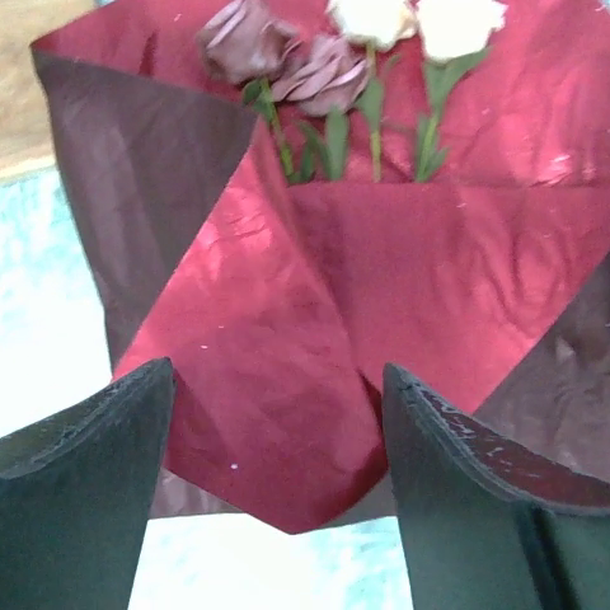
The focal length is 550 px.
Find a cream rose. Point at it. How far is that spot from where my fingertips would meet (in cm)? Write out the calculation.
Where the fingertips would meet: pixel (275, 373), depth ≈ 14.9 cm
Cream rose: pixel (473, 26), depth ≈ 27.7 cm
Forward = object depth − fingertip depth = 27.7 − 14.9 = 12.8 cm
Right of the fingertips ≈ 9.5 cm
Down from the fingertips ≈ -16.1 cm
Total distance = √(forward² + right² + down²) = √(12.8² + 9.5² + (-16.1)²) = 22.7 cm
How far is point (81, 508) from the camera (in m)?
0.084
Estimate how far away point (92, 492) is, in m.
0.088
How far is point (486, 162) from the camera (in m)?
0.317
